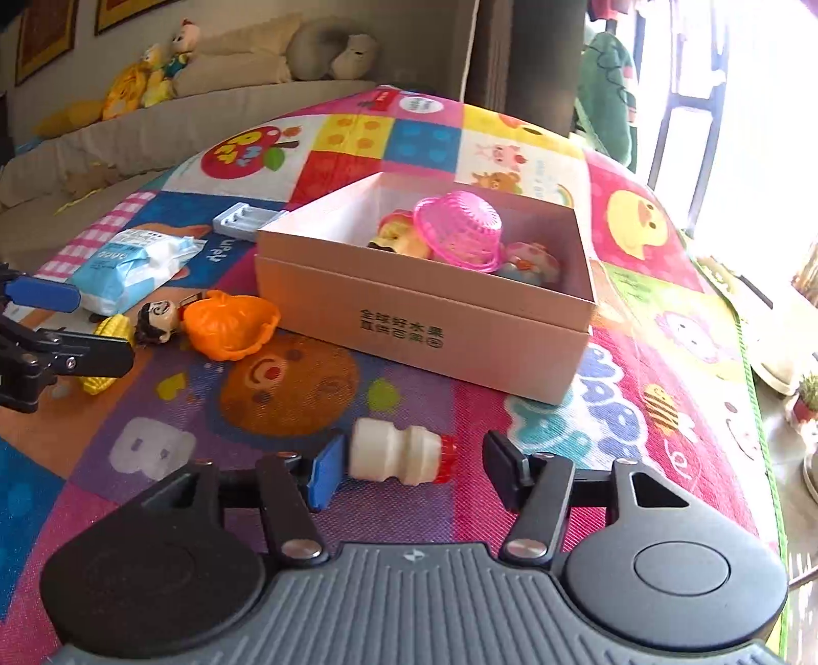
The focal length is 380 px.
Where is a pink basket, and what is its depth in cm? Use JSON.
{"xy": [458, 225], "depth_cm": 27.7}
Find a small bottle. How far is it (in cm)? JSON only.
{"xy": [415, 456], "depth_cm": 13.1}
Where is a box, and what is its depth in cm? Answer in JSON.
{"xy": [498, 333], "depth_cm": 19.4}
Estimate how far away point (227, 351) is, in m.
0.207
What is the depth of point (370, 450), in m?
0.129
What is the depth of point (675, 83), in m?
1.953
